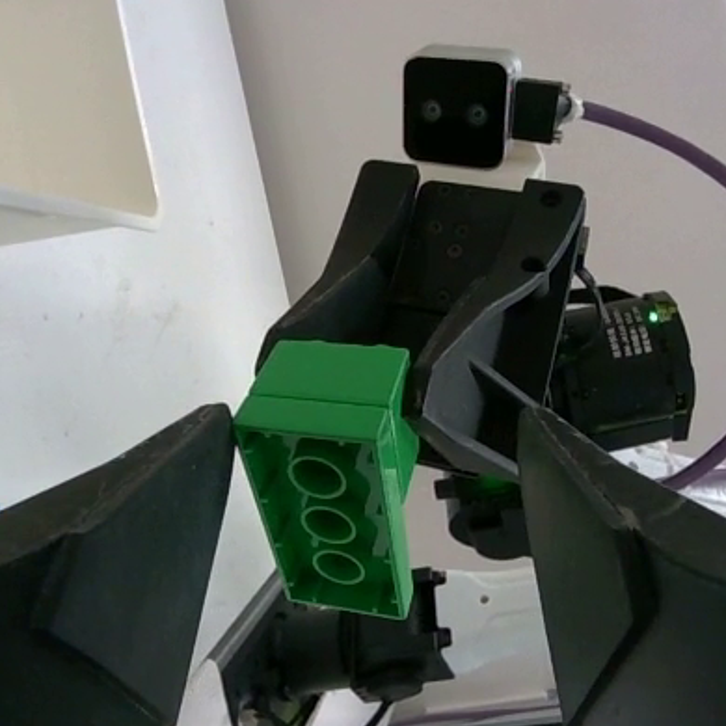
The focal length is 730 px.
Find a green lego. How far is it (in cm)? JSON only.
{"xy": [328, 447], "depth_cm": 14.9}
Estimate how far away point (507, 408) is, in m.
0.227
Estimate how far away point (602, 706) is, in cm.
9.0
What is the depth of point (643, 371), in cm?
30.4
